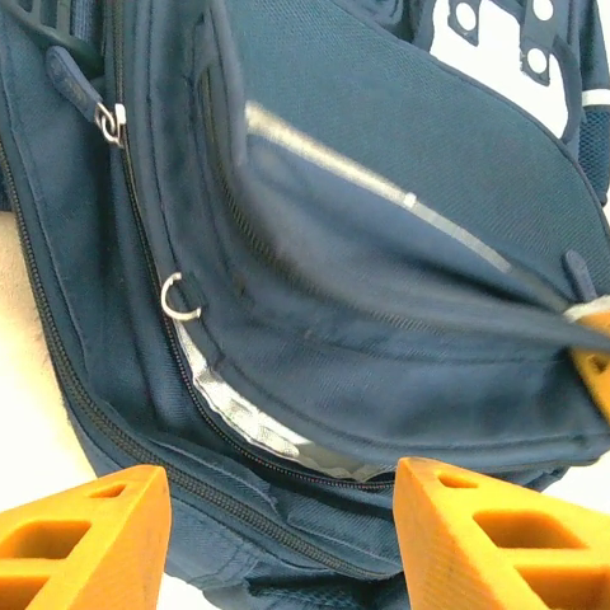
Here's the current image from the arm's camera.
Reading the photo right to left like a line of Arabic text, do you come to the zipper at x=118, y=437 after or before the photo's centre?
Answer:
after
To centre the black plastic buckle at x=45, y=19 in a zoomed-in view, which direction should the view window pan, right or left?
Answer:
left
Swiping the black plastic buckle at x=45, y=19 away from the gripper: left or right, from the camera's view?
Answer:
left
